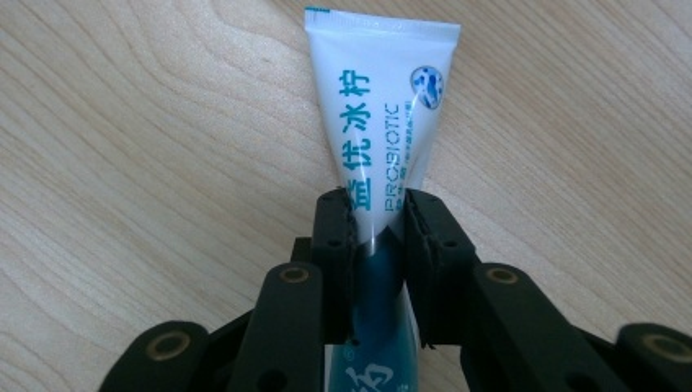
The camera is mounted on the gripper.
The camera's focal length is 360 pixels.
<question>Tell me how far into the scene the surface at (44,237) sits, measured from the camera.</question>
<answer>11.3 centimetres</answer>
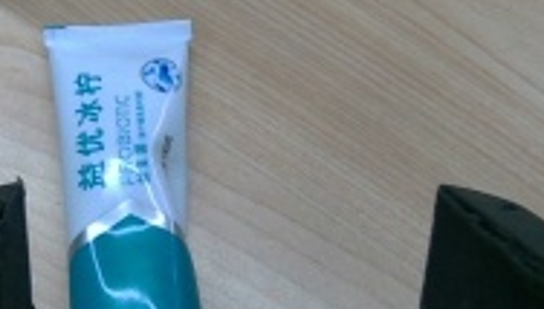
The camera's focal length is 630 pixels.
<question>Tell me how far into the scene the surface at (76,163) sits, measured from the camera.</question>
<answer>16.7 centimetres</answer>
